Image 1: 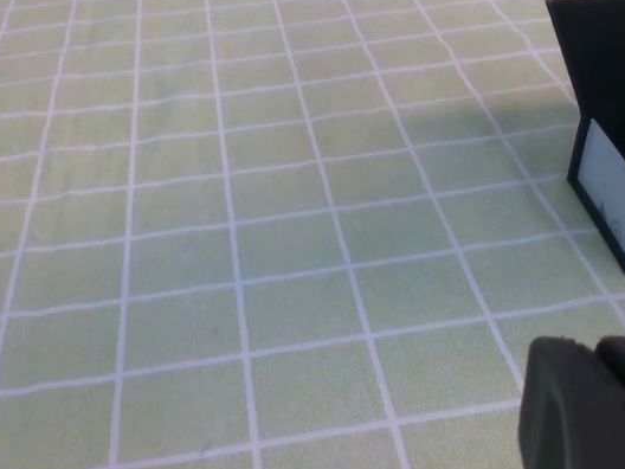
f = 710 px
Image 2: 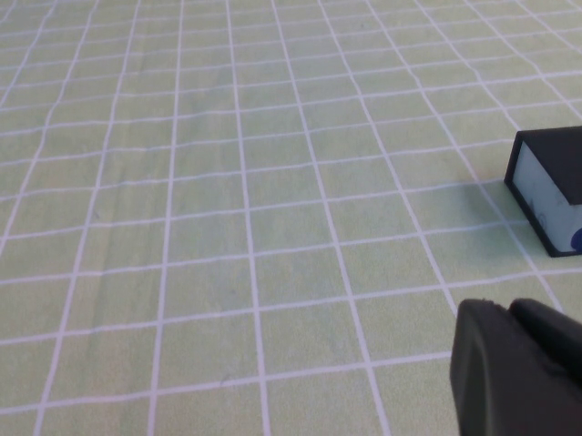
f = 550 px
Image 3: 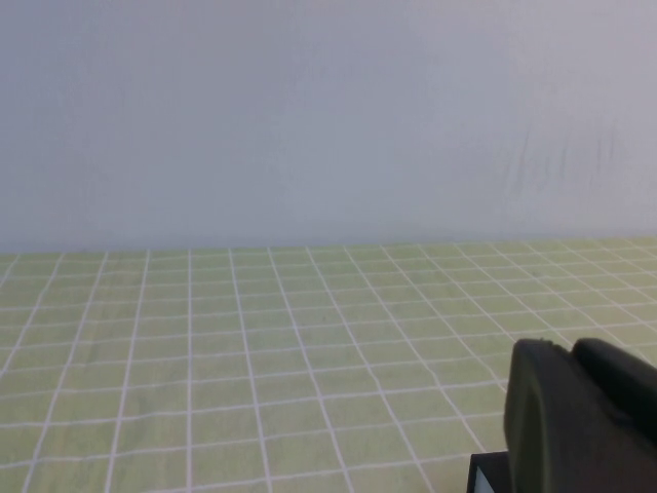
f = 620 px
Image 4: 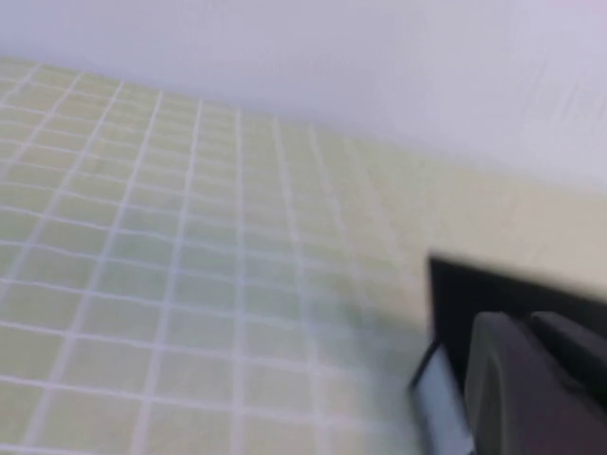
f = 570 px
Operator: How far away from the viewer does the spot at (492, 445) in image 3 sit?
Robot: Its depth is about 16.6 inches.
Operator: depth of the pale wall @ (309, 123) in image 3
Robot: The depth is 27.7 inches.
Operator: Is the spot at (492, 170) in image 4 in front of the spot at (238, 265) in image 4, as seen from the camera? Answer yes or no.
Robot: no
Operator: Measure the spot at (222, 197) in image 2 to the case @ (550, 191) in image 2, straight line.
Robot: I'd say 7.3 inches.
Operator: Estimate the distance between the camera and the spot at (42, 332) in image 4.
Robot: That's 12.6 inches.
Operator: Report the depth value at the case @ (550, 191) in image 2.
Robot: Around 11.4 inches.
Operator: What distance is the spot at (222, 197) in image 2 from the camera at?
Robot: Looks like 13.6 inches.
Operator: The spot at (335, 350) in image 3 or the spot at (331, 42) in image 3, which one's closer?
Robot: Closer: the spot at (335, 350) in image 3
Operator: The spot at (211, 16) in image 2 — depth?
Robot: 21.7 inches, roughly.
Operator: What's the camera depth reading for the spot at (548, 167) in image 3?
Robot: Looks like 31.0 inches.
